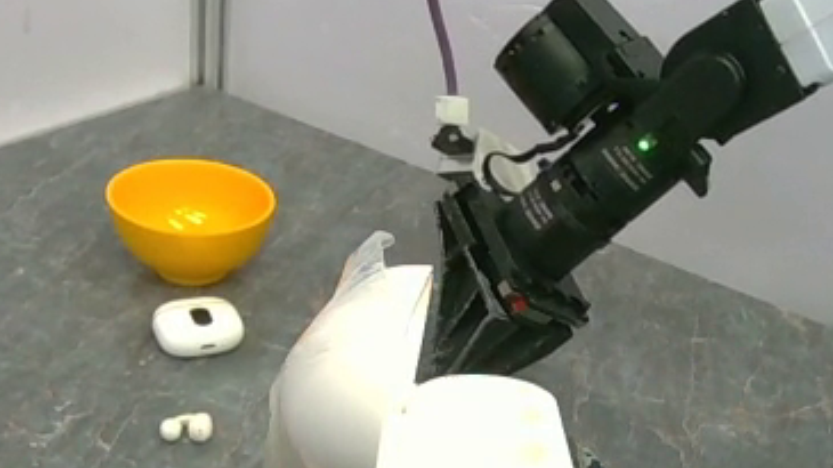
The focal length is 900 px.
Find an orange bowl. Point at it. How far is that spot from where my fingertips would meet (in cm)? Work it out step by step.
Where the fingertips would meet: pixel (482, 462), depth ≈ 14.9 cm
Orange bowl: pixel (188, 211), depth ≈ 65.1 cm
Forward = object depth − fingertip depth = 65.1 − 14.9 = 50.2 cm
Right of the fingertips ≈ -22.0 cm
Down from the fingertips ≈ -12.0 cm
Distance = √(forward² + right² + down²) = √(50.2² + (-22.0)² + (-12.0)²) = 56.1 cm
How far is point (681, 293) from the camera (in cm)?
76.3
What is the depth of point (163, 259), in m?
0.594
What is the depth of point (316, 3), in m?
0.891
